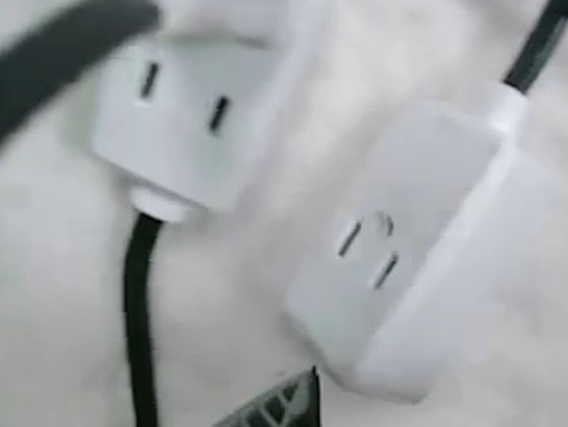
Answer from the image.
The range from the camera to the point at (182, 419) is 168 mm.
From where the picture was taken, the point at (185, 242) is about 152 mm away.
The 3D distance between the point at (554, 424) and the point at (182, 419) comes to 86 mm.
